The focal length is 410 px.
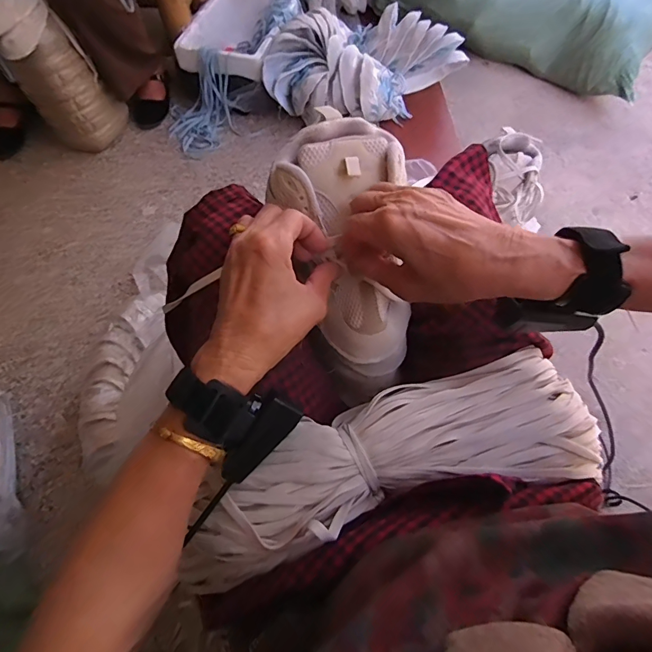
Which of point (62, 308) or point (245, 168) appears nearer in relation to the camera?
point (62, 308)

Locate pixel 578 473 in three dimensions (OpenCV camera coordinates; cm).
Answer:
(20.6, 12.0, 33.4)

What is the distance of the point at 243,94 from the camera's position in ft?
3.67

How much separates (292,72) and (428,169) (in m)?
0.44

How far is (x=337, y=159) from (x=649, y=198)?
1233 mm

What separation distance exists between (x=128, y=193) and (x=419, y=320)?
97.2cm

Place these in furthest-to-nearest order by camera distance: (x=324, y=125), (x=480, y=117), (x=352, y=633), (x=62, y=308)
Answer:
(x=480, y=117) > (x=62, y=308) > (x=324, y=125) > (x=352, y=633)

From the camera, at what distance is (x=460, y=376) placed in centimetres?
36.2

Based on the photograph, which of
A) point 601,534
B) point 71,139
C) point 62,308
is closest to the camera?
point 601,534

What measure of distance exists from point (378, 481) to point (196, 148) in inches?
43.19

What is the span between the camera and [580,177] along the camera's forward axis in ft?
3.80

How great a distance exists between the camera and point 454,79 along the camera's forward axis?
1.29 m

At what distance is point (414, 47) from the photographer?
1105mm

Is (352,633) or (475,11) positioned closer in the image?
(352,633)

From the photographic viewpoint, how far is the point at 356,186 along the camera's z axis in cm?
33.6

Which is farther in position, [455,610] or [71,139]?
[71,139]

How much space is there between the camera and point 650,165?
1.20 m

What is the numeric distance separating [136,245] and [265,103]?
1.756ft

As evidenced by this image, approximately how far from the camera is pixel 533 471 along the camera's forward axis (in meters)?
0.33

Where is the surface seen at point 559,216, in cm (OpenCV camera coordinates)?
(60.7, -28.5, 106.2)

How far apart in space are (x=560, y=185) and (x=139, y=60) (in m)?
1.17

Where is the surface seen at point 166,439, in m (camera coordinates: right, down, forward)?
(-0.099, 0.071, 0.255)

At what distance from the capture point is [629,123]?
1.27m
